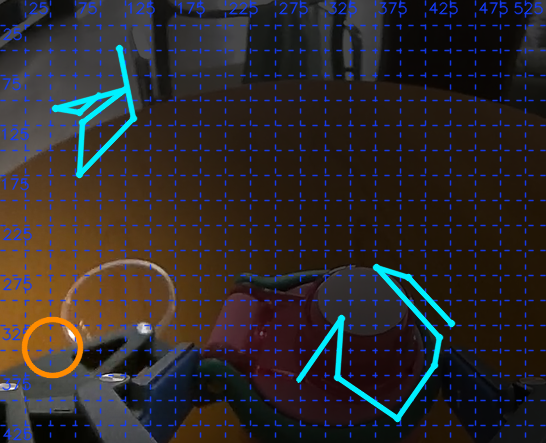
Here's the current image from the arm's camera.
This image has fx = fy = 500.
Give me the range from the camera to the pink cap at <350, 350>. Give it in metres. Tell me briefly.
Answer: Somewhere near 0.111 metres.
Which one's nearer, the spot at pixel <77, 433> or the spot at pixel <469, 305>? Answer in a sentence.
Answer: The spot at pixel <77, 433> is closer to the camera.
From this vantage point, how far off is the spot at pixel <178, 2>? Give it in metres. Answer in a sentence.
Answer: It's roughly 0.939 metres from the lens.
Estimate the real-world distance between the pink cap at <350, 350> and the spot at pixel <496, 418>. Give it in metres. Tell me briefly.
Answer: roughly 0.037 metres
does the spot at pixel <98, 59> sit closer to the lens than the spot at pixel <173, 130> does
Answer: no
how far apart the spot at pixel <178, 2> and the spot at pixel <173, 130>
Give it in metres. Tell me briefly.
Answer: Around 0.484 metres.
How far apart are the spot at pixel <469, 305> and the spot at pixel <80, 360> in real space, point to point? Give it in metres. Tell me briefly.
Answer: Close to 0.294 metres.
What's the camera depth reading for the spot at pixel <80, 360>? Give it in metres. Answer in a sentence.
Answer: The depth is 0.202 metres.
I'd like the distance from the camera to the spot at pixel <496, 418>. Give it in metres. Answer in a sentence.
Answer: I'd say 0.090 metres.
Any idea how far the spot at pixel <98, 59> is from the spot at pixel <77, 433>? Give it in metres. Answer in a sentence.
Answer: My estimate is 3.216 metres.
